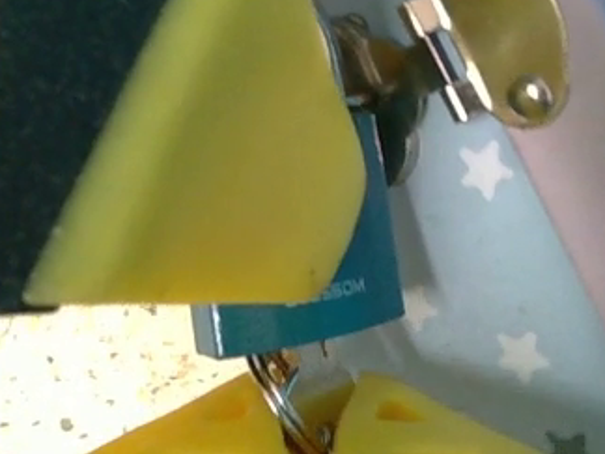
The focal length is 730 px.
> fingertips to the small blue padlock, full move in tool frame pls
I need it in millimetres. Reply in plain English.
Looks like 5 mm to the right, 21 mm up and 3 mm back.
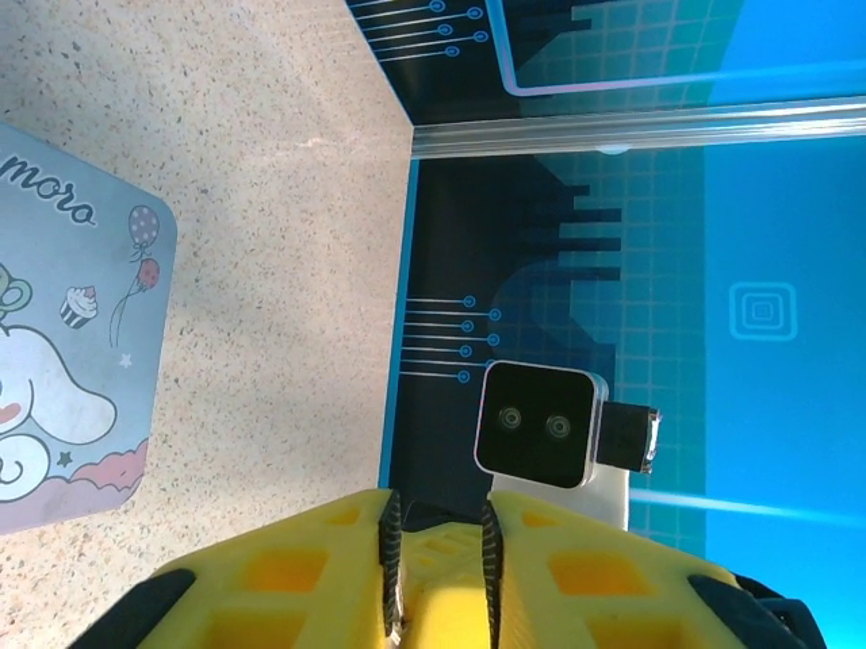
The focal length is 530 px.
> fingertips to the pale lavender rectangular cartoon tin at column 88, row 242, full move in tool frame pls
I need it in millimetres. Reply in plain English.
Looks like 129 mm to the left, 13 mm up and 113 mm forward.
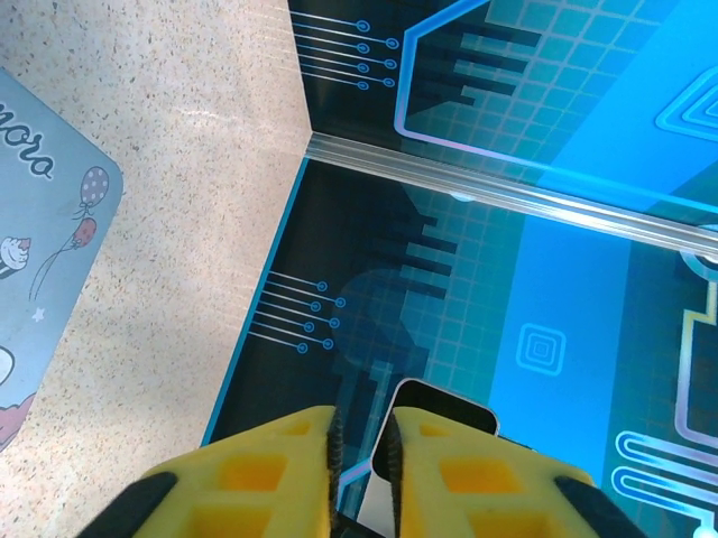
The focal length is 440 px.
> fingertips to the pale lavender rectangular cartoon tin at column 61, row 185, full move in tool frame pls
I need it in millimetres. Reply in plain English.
Looks like 115 mm to the left, 27 mm up and 89 mm forward.
